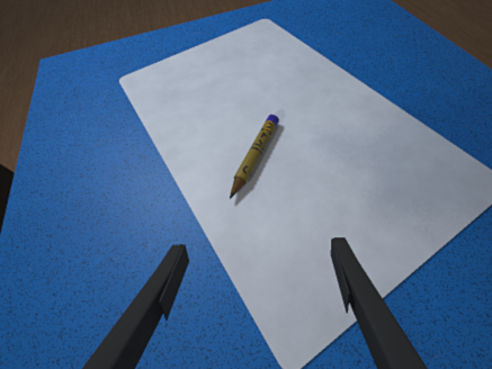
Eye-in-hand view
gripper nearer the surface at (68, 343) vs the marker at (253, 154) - The marker at (253, 154).
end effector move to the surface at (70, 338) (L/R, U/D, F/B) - Left: 0.160 m, down: 0.125 m, forward: 0.035 m.
